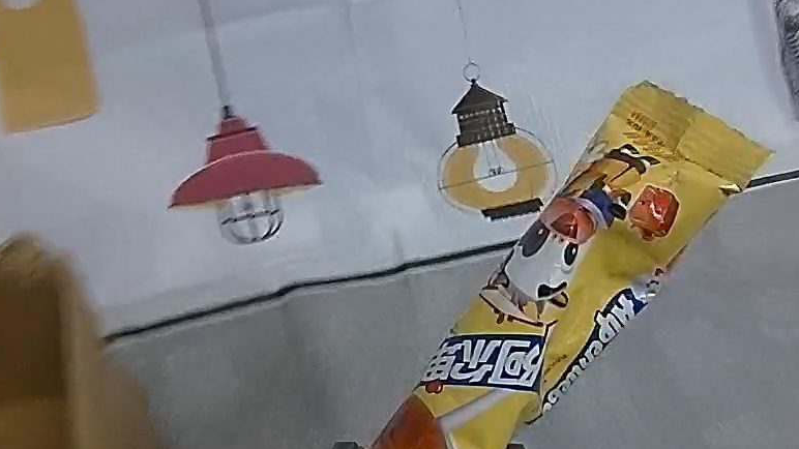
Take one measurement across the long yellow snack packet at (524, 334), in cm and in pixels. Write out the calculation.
Real size ≈ 2.5 cm
Opposite edges: (474, 298), (579, 375)
Apparent size = √((579 - 474)² + (375 - 298)²) = 130 px
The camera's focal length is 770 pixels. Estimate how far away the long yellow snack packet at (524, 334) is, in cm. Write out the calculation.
Distance from the camera = focal length × real size / apparent size = 770 × 2.5 / 130 = 14.8 cm
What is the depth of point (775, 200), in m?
0.43
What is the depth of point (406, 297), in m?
0.38
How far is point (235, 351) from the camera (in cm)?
35.7
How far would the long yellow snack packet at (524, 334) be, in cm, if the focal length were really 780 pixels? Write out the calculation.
Distance from the camera = focal length × real size / apparent size = 780 × 2.5 / 130 = 15.0 cm
